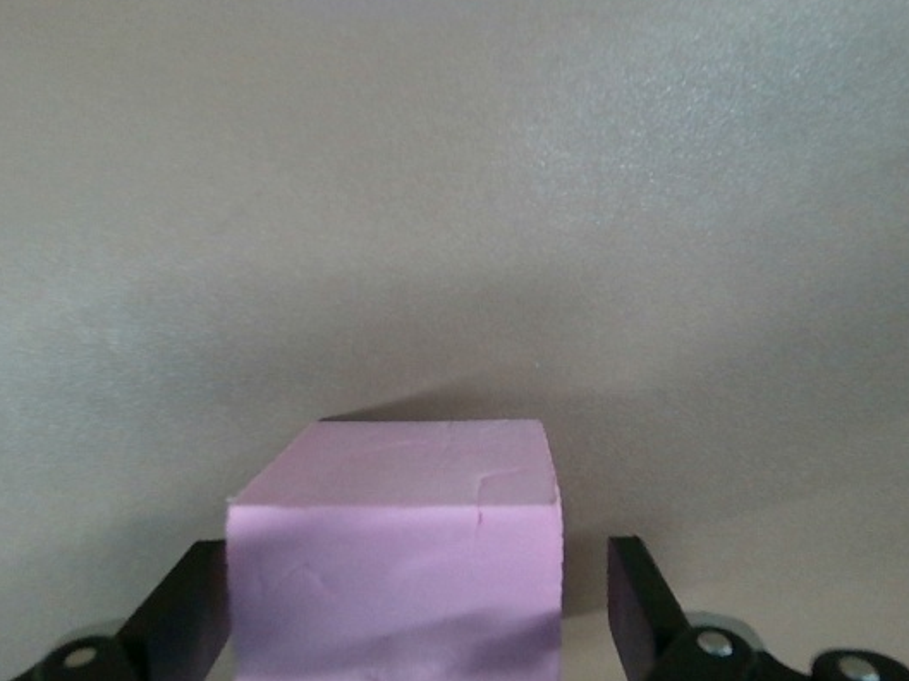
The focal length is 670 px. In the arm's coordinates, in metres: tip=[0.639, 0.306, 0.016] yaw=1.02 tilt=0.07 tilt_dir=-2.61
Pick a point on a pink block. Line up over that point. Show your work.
Pink block: pixel (397, 546)
Where the gripper would land: (420, 549)
Error right in the picture ≈ 0.002 m
Error up in the picture ≈ 0.022 m
Picture right, in the arm's axes = (cos(yaw), sin(yaw)) = (cos(1.02), sin(1.02)) = (0.523, 0.852)
Picture up, in the arm's axes = (-sin(yaw), cos(yaw)) = (-0.852, 0.523)
Move = error right · picture right + error up · picture up = 0.002 · (0.523, 0.852) + 0.022 · (-0.852, 0.523) = (-0.018, 0.013) m
New position = tip + move = (0.639, 0.306) + (-0.018, 0.013) = (0.621, 0.319) m
Distance to move = √((-0.018)² + 0.013²) = 0.022 m
Lined up before the move (within 0.02 m)? 0.022 ≥ 0.02, so no
